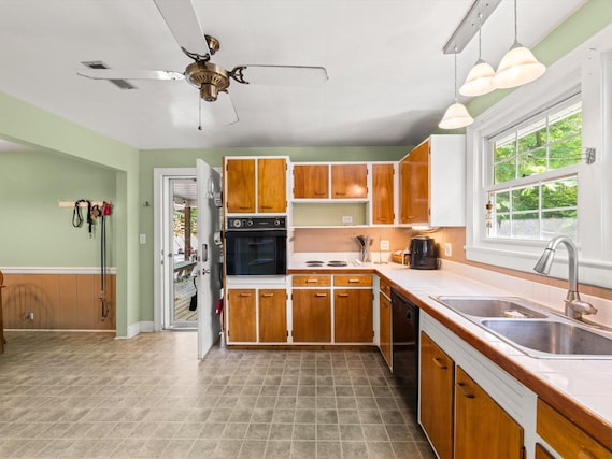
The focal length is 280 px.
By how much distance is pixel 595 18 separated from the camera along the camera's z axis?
1308 millimetres

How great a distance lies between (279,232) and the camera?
10.1ft

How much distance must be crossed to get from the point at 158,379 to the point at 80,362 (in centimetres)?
102

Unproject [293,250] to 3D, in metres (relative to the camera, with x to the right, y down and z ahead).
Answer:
(-0.16, 0.27, 3.63)

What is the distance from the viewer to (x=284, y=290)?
3.10 metres

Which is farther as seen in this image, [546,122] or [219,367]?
[219,367]

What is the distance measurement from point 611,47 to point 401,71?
103cm

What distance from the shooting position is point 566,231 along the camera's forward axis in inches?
62.2

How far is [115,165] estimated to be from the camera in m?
3.37

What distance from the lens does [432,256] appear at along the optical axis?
2856 millimetres

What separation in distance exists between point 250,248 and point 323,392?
5.13 ft

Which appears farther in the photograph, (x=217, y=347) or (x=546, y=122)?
(x=217, y=347)

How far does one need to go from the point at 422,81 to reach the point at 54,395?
148 inches

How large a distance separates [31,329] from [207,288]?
2773mm

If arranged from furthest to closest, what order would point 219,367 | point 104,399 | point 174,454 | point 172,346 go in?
1. point 172,346
2. point 219,367
3. point 104,399
4. point 174,454

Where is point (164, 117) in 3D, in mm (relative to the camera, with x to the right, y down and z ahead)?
(-1358, -1072, 2721)

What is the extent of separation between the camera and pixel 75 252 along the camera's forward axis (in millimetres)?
3754

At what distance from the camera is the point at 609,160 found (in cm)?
125

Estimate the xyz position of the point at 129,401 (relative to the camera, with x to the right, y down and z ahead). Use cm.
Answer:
(-137, 133, 221)

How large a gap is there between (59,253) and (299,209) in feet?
10.6

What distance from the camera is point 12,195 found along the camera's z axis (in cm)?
378

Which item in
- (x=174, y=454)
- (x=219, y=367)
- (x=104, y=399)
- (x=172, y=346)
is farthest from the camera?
(x=172, y=346)

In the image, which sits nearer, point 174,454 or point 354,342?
point 174,454
